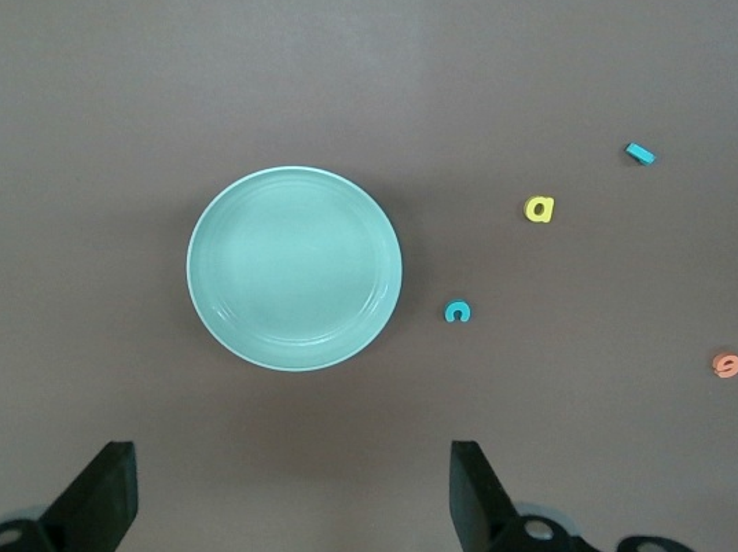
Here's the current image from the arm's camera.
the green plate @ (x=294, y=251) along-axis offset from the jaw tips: 34.6 cm
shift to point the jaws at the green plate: left 2.2 cm; up 3.2 cm
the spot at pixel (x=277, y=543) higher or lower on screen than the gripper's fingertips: lower
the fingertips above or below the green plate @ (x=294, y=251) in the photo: below
